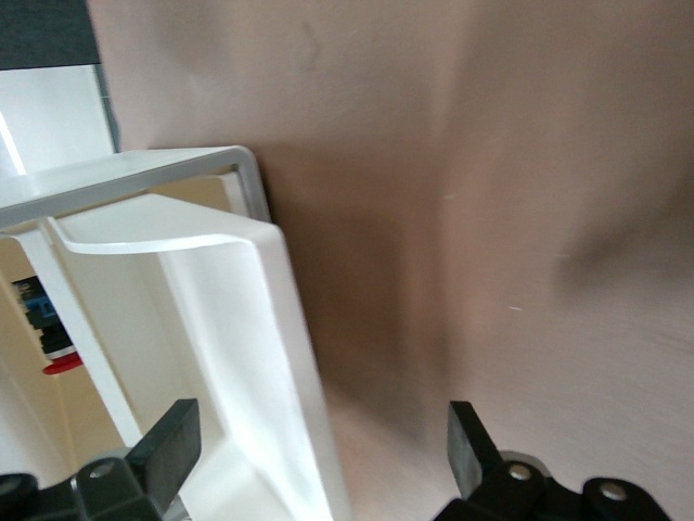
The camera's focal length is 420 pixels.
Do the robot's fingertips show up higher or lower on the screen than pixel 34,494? higher
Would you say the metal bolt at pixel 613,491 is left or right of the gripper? right
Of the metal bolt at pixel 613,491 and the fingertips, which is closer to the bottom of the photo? the metal bolt at pixel 613,491
